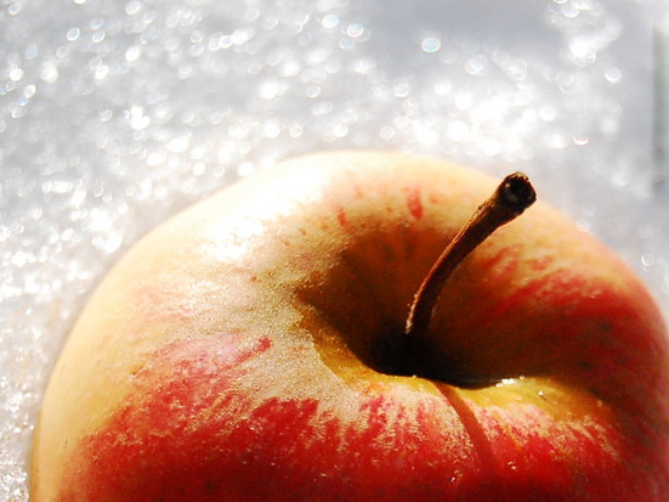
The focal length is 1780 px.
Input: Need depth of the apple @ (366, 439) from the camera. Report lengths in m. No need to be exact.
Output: Maybe 0.19 meters.
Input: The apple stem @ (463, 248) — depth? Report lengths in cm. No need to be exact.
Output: 20 centimeters.
